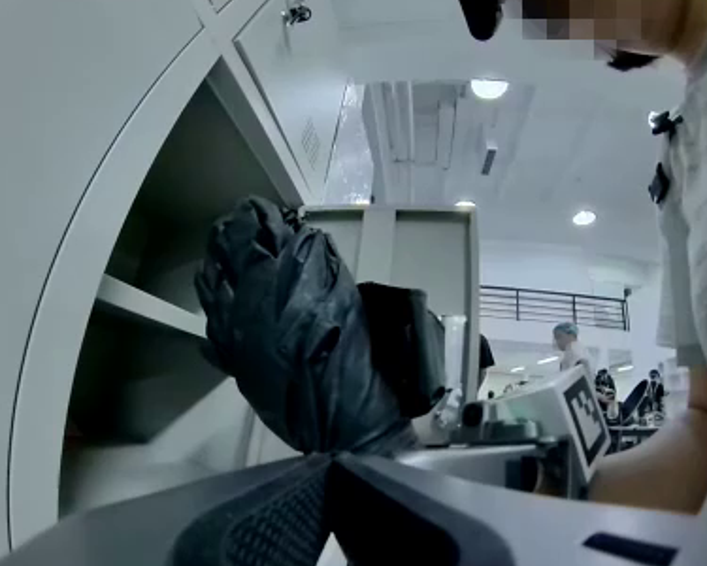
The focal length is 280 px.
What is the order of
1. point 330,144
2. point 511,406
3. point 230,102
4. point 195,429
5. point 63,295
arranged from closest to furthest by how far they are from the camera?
point 63,295, point 511,406, point 230,102, point 195,429, point 330,144

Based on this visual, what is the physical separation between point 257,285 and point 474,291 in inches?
10.30

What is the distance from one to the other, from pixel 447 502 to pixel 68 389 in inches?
7.03

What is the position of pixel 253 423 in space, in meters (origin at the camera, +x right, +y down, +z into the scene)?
(-0.122, 0.172, 0.308)

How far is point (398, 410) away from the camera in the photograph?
0.130 meters

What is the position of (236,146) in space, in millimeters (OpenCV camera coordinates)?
(-124, -152, 284)

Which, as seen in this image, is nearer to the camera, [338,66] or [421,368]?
[421,368]

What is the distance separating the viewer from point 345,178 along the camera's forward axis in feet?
2.075

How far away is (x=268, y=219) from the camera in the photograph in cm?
13.1

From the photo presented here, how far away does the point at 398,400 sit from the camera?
0.433ft

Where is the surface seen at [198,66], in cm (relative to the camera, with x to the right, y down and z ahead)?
(-11.1, -16.8, 17.4)

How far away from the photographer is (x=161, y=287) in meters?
0.429

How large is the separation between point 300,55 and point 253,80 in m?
0.134

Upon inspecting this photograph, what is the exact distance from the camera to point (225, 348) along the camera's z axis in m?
0.124

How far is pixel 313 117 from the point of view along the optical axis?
0.390 meters

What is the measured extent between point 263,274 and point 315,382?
2.09 inches

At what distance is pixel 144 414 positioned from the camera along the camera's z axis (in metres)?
0.361

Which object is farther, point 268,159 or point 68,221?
point 268,159

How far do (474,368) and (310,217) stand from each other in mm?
280

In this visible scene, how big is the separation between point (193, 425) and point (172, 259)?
28.5 centimetres

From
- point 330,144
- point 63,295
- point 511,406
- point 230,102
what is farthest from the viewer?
point 330,144

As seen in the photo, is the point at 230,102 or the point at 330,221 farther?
the point at 330,221

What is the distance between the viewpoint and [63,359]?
0.098m
